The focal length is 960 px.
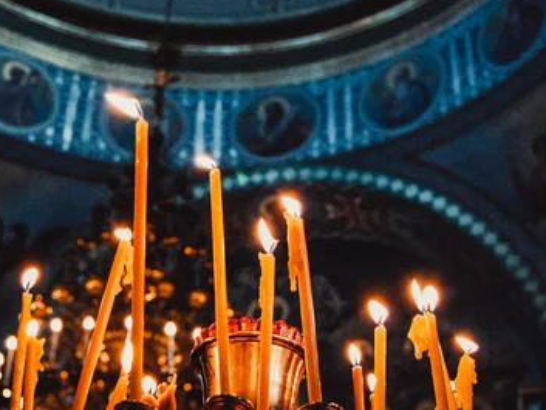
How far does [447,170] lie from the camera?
9.47 metres

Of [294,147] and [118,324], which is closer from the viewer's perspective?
[118,324]

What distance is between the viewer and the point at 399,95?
397 inches

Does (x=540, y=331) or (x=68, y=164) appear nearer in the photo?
(x=540, y=331)

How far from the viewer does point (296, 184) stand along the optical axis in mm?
10034

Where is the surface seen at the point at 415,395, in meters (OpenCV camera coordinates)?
(1.36, 1.81, 9.25)

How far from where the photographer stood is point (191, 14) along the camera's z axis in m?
11.1

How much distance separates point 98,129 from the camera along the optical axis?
1053 cm

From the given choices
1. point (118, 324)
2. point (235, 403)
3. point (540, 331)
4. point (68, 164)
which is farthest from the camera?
point (68, 164)

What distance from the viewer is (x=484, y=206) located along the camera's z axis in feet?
30.3

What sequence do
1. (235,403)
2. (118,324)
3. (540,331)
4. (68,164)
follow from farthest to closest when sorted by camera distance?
(68,164) → (540,331) → (118,324) → (235,403)

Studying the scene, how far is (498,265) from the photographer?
9.03m

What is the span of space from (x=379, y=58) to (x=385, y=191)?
5.30ft

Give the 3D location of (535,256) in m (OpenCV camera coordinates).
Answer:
(2.39, 0.46, 8.87)

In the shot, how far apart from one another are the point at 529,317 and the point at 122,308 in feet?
13.1

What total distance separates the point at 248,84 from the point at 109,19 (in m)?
1.73

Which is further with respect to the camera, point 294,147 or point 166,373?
point 294,147

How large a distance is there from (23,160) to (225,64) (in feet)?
8.22

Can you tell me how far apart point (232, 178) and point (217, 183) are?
25.9ft

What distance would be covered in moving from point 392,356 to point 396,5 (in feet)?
12.0

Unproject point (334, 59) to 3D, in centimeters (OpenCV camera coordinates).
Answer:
(68, -160, 1062)

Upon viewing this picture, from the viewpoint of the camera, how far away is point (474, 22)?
9.72 m

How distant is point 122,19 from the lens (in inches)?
428
